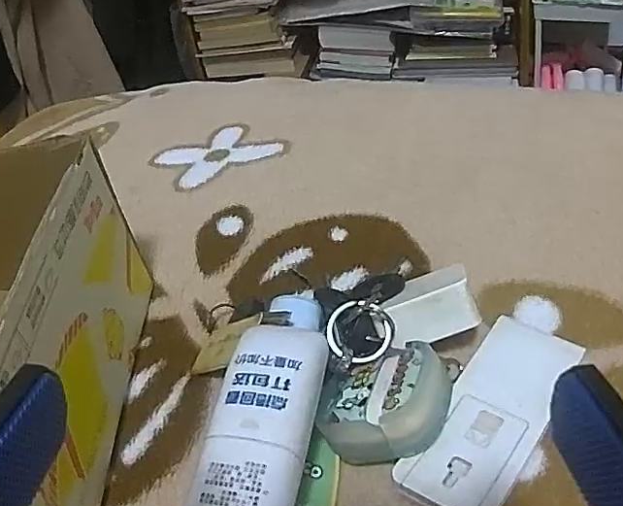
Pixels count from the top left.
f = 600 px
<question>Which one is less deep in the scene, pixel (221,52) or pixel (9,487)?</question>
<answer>Pixel (9,487)</answer>
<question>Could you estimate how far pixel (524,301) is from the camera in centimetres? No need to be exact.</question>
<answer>About 31 centimetres</answer>
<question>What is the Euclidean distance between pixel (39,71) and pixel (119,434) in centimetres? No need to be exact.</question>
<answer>About 105 centimetres</answer>
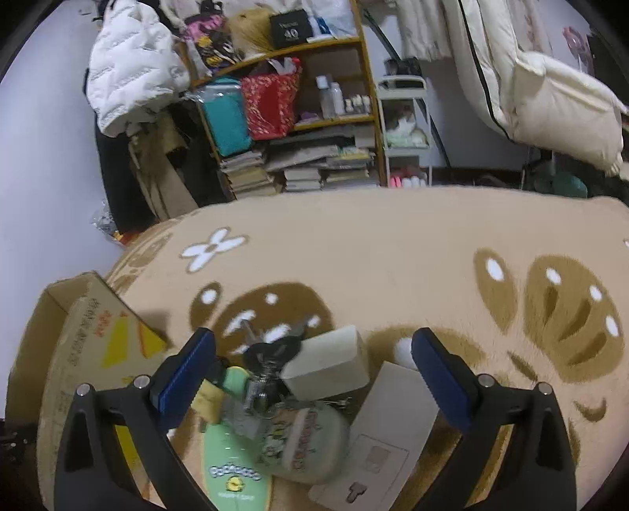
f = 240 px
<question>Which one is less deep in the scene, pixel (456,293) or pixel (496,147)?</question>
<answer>Pixel (456,293)</answer>
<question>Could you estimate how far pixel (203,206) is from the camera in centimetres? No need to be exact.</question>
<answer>About 102 centimetres</answer>
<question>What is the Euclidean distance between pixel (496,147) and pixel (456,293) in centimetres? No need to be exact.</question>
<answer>About 131 centimetres</answer>
